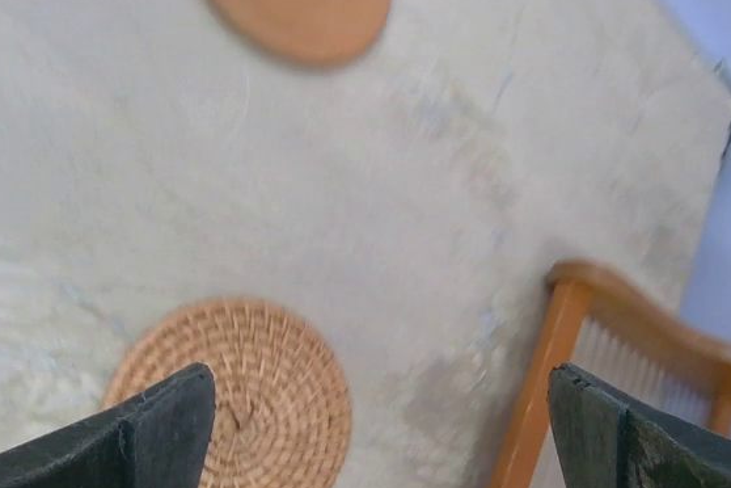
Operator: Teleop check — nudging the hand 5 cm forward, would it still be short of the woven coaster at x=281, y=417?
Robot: no
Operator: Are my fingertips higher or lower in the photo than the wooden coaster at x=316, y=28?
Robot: lower
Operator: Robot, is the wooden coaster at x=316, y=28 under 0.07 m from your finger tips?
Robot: no
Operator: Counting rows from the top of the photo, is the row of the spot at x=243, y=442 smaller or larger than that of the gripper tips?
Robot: larger
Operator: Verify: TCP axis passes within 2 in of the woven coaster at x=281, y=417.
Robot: no
